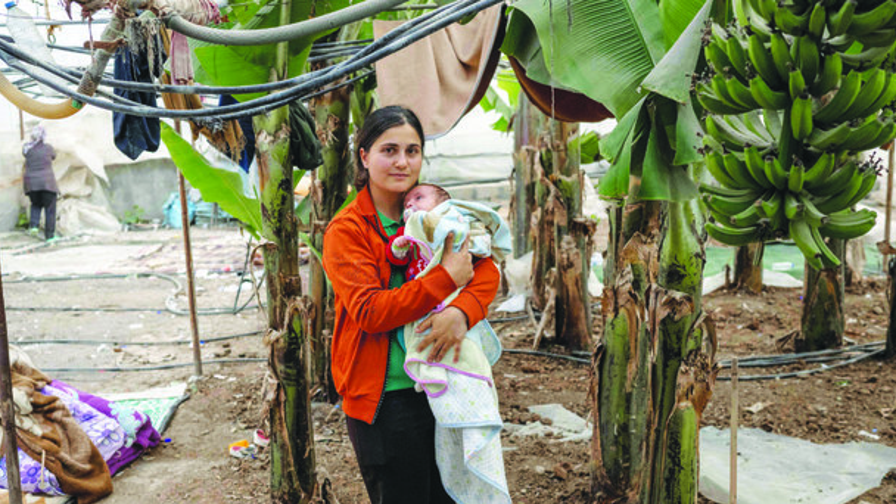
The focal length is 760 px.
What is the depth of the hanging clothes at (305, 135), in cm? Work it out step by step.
Edges: (299, 101), (307, 170)
Physical size ≈ 28.5 cm
Apparent size = √((307 - 299)² + (170 - 101)²) = 69 px
Distance = focal length × physical size / apparent size = 760 × 28.5 / 69 = 313.9 cm
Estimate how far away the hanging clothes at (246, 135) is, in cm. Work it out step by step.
Edges: (222, 94), (248, 172)
Physical size ≈ 39.0 cm
Apparent size = √((248 - 222)² + (172 - 94)²) = 82 px
Distance = focal length × physical size / apparent size = 760 × 39.0 / 82 = 361.5 cm
